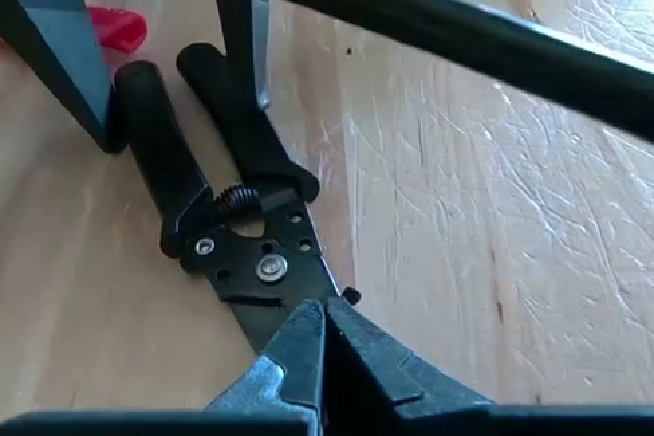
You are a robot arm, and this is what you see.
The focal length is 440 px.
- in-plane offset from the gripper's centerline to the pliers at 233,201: left 2.8 cm and up 1.5 cm
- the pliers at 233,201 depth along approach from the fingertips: 5.3 cm
